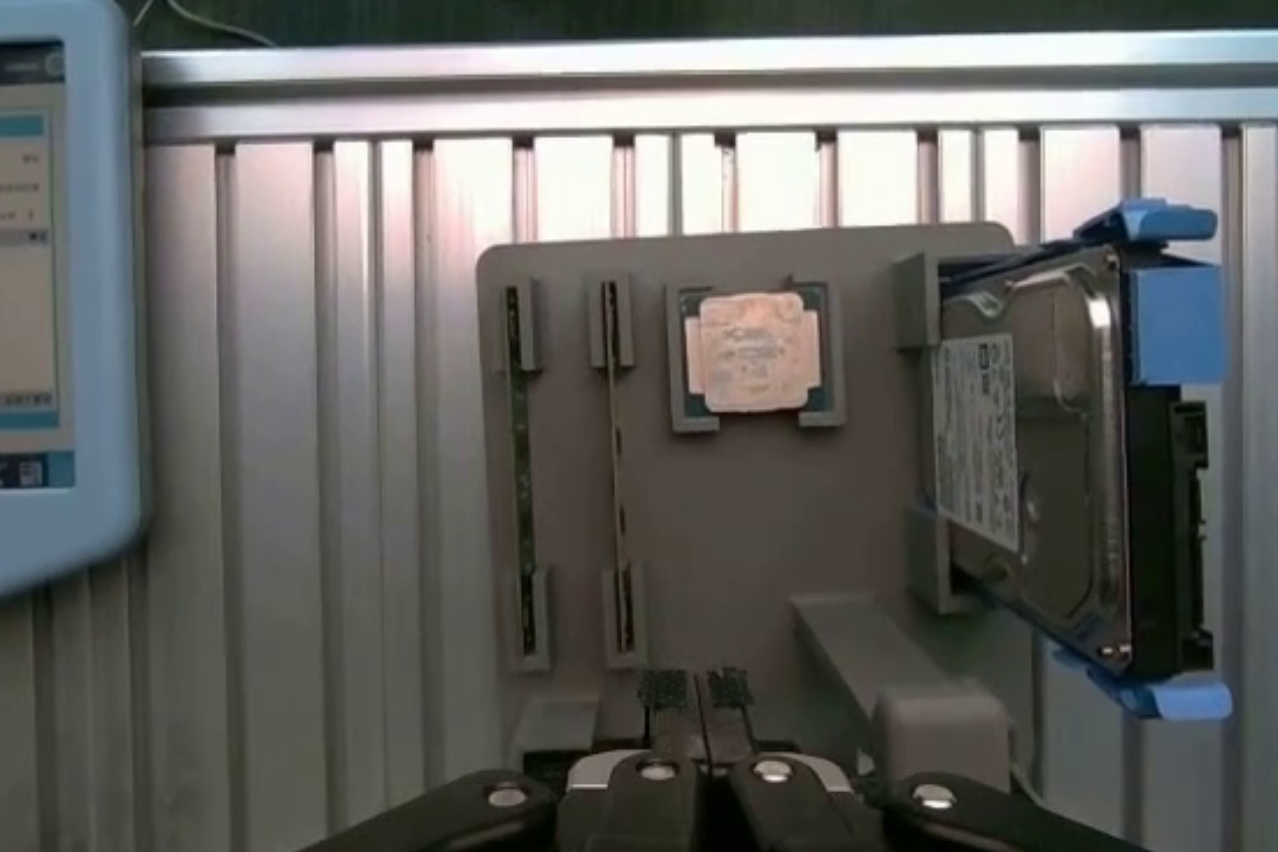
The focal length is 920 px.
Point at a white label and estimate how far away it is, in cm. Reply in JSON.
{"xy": [974, 438], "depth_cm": 29.0}
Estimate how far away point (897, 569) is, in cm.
35.4
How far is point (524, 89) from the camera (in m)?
0.36
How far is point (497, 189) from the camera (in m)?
0.36
